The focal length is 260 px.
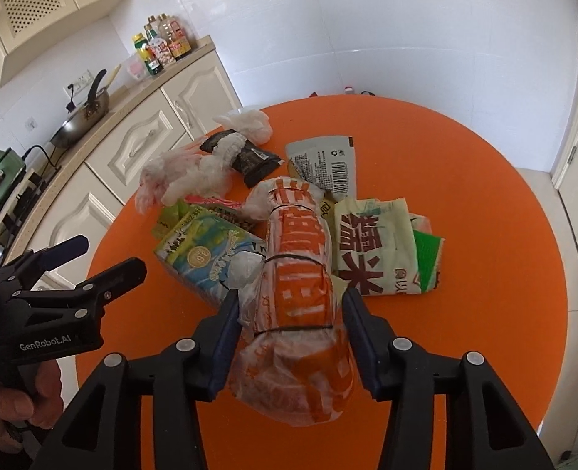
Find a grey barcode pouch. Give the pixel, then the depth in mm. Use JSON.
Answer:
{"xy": [326, 162], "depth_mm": 186}

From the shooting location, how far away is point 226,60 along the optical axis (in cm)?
92.9

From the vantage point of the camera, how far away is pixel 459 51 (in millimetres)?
598

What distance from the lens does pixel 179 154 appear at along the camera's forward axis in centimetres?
25.7

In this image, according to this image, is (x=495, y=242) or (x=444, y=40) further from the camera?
(x=444, y=40)

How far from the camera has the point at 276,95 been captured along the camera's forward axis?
1.04 metres

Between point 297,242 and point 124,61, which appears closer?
point 297,242

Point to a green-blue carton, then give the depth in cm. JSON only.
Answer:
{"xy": [201, 251], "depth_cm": 16.2}

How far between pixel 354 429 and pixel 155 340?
0.543ft

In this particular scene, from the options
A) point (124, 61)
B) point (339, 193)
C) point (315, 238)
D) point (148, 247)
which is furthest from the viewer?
point (124, 61)

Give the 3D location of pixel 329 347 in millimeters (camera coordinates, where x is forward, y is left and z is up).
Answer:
(92, -16, -43)

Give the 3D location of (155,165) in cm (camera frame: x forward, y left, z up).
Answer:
(24.6, 14.5, 7.5)

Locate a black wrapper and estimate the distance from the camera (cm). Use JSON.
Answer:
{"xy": [251, 159], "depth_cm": 25.8}

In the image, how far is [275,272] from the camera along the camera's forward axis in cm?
11.6

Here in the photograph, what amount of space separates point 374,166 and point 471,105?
97.1 cm

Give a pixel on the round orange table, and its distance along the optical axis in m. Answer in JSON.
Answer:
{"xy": [484, 205], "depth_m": 0.166}

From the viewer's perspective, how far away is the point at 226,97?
1.02 metres

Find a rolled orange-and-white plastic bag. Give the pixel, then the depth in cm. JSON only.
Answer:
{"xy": [297, 288], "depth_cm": 10.9}

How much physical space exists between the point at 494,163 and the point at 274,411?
27.3 cm

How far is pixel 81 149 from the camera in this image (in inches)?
19.68

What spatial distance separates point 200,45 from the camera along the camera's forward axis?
0.86 meters

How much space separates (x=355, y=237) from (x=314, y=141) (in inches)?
3.26
